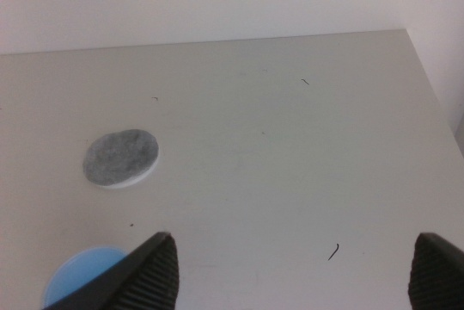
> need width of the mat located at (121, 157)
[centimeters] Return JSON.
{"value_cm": 9.1}
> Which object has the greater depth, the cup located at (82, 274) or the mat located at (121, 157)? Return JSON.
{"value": "mat"}
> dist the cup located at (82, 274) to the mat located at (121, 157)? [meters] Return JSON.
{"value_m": 0.192}
